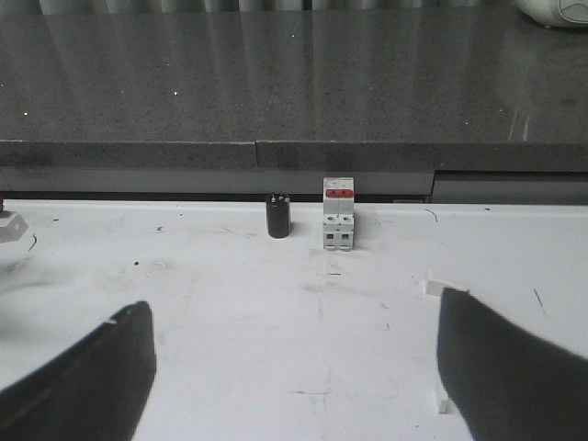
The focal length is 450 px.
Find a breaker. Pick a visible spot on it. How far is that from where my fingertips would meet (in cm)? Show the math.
Where the fingertips would meet: at (302, 334), depth: about 11.7 cm
Breaker: at (337, 192), depth: about 52.1 cm
Ahead = object depth - fingertip depth = 52.1 - 11.7 = 40.4 cm
Right of the fingertips: about 5.1 cm
Down from the fingertips: about -5.2 cm
Straight-line distance = sqrt(ahead^2 + right^2 + down^2) = sqrt(40.4^2 + 5.1^2 + (-5.2)^2) = 41.1 cm
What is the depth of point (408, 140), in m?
0.551
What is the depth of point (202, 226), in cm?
59.2
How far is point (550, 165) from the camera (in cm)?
54.6
